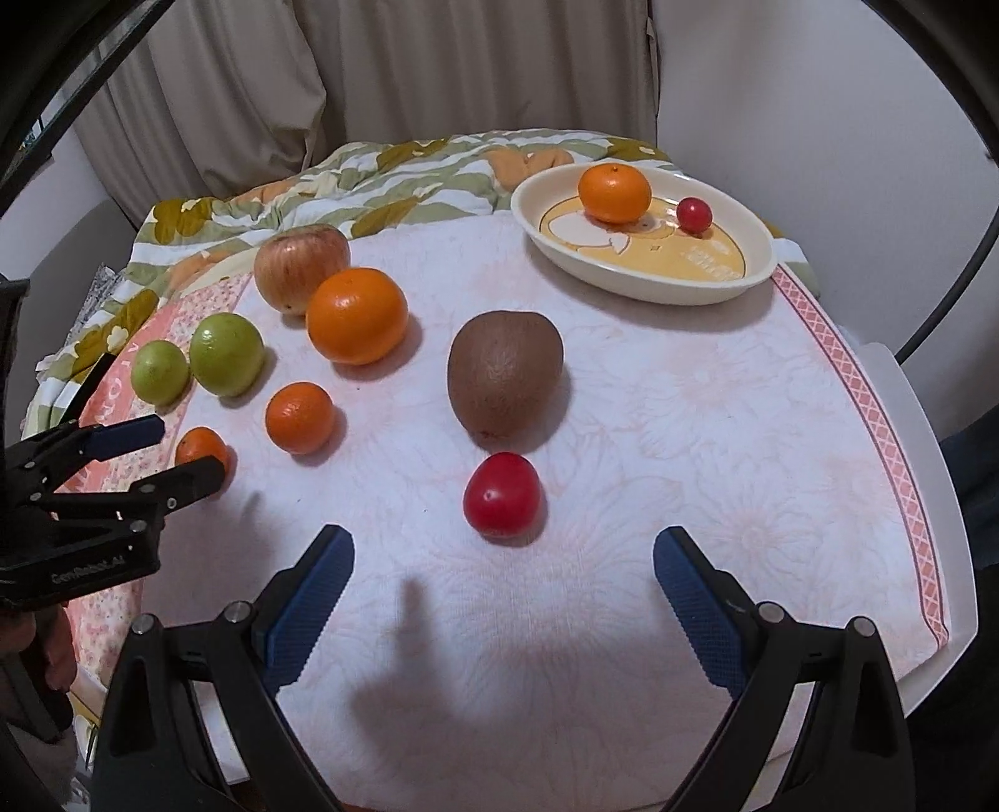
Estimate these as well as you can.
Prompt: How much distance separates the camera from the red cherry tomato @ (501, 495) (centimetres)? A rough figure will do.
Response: 14 centimetres.

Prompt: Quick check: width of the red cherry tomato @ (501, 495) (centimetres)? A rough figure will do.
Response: 3 centimetres.

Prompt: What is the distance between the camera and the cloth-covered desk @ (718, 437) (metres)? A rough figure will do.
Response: 0.17 metres.

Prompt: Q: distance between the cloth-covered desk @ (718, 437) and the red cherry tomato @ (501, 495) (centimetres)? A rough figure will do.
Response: 11 centimetres.

